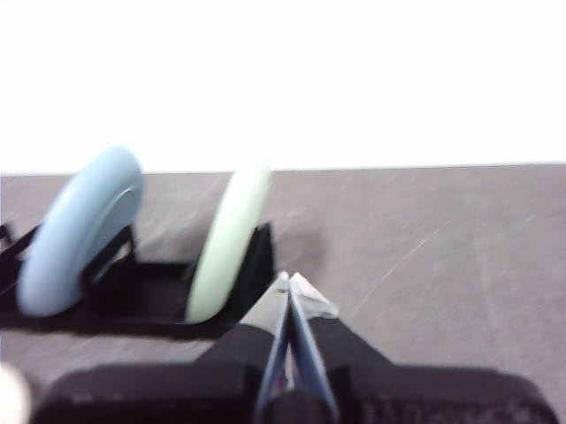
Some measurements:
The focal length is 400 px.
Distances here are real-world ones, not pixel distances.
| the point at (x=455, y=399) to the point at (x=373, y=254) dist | 49 cm |
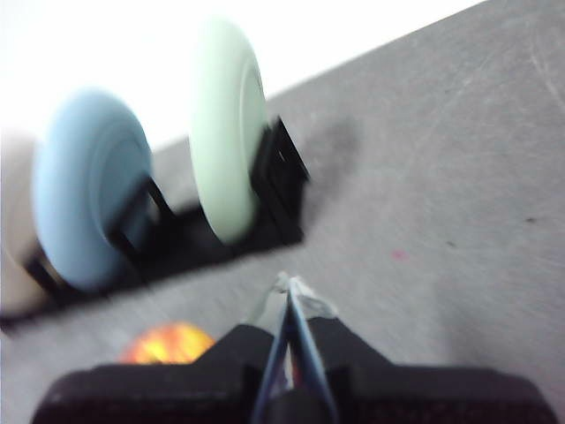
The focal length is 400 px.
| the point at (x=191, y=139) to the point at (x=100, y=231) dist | 16 cm |
